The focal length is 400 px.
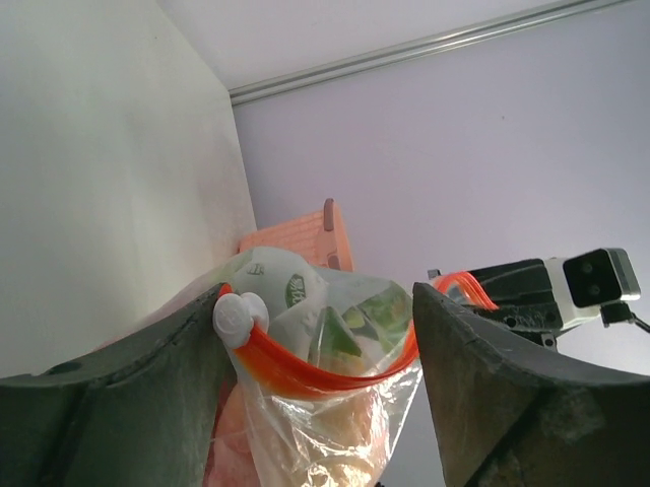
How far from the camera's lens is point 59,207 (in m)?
0.280

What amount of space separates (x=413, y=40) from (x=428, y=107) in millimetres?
143

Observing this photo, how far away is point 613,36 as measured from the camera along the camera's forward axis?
815 mm

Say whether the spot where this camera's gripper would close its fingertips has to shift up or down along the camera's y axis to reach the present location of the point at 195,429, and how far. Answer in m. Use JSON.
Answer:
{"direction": "down", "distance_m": 0.032}

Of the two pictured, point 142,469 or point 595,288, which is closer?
point 142,469

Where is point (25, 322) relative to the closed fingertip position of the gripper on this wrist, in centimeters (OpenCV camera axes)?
(-17.8, 2.8, 8.3)

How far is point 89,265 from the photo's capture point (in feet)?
0.975

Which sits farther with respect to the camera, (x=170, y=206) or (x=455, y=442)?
(x=170, y=206)

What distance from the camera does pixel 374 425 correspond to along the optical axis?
16.3 cm

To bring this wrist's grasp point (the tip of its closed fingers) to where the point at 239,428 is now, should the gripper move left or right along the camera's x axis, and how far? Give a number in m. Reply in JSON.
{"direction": "left", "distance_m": 0.030}

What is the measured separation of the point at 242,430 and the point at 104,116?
33.5 centimetres

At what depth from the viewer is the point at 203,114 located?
25.22 inches

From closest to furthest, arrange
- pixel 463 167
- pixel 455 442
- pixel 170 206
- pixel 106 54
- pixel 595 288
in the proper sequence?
pixel 455 442 → pixel 595 288 → pixel 106 54 → pixel 170 206 → pixel 463 167

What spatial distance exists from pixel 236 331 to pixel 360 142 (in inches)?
31.10

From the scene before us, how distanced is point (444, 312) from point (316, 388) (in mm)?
48

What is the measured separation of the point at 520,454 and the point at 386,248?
0.783 metres

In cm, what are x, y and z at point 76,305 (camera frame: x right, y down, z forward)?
(-17.7, 4.3, 27.5)

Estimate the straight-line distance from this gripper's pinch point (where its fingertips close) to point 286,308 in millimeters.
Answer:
15

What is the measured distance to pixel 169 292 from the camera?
405 millimetres

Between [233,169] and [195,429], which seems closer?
[195,429]

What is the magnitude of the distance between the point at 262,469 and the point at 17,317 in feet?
0.602

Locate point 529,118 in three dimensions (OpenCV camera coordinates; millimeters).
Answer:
(425, -266, 826)

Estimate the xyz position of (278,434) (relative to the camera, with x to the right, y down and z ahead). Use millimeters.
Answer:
(-18, 68, 141)

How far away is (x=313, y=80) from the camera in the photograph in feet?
2.839

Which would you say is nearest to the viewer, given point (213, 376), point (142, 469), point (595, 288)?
point (142, 469)

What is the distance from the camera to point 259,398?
13.5 centimetres

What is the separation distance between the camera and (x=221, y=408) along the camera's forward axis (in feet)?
0.468
